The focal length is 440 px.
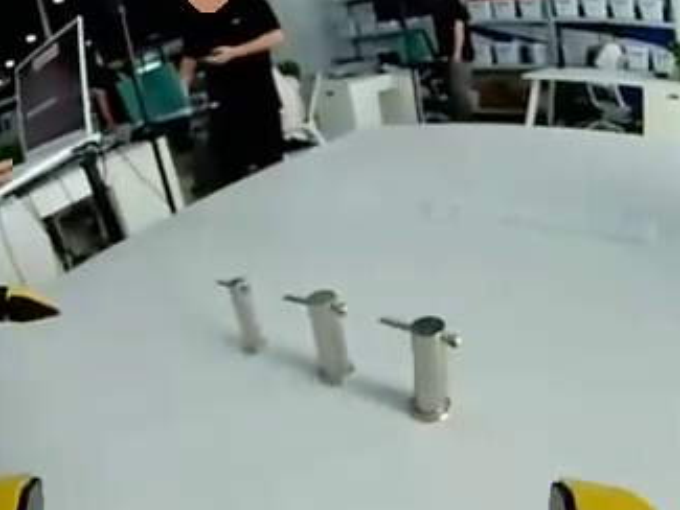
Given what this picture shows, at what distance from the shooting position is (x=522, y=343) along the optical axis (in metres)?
0.30

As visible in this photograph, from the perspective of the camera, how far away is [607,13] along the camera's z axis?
3858 millimetres

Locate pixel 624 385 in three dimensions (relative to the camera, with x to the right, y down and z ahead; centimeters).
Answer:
(19.3, 8.0, 24.2)

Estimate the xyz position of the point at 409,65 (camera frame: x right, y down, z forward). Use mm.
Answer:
(724, -1866, 4081)

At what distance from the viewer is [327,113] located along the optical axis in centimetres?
374.7

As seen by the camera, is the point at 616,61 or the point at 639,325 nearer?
the point at 639,325

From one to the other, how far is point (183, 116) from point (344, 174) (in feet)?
4.52

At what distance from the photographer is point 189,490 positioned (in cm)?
22.3

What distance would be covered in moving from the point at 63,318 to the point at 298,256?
294mm

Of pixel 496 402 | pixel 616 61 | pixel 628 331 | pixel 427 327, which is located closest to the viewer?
pixel 427 327

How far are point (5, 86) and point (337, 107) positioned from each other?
373.1 centimetres

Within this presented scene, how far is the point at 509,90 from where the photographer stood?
4928mm

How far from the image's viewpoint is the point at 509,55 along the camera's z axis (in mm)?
4808

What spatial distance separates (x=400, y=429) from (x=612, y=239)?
340 mm

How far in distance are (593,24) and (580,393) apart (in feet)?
18.07

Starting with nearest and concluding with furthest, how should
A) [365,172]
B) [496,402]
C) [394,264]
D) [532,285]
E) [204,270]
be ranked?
[496,402], [532,285], [394,264], [204,270], [365,172]

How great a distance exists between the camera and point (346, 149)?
3.227ft

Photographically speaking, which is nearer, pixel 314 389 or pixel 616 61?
pixel 314 389

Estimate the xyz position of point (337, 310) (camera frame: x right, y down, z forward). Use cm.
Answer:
(-0.1, 3.4, 27.2)

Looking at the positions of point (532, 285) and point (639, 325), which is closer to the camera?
point (639, 325)

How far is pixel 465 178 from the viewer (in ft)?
2.19

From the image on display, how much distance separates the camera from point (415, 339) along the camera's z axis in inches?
9.24

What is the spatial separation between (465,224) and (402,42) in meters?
4.10
